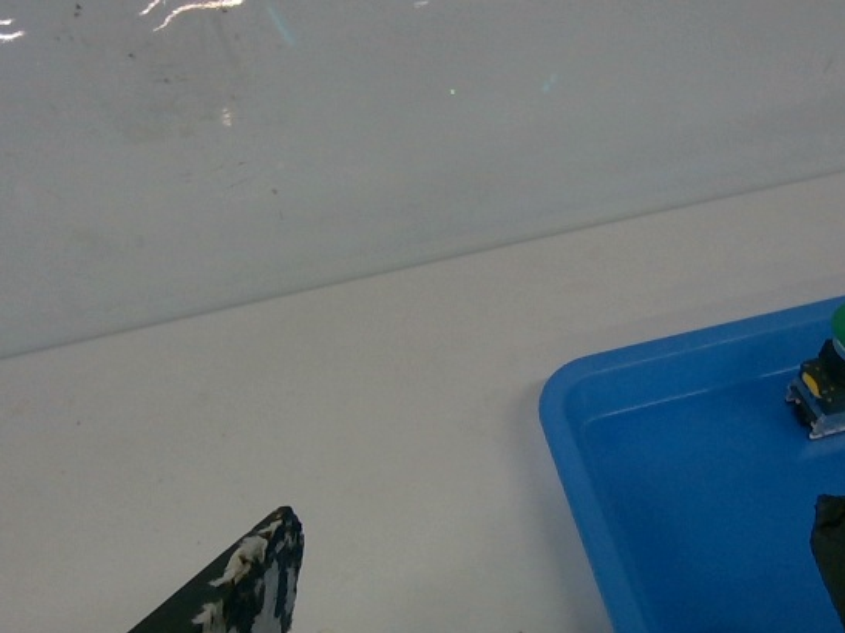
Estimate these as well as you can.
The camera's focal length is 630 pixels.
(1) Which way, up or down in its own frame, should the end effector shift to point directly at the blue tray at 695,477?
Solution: down
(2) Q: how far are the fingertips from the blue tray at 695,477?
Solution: approx. 25.1cm
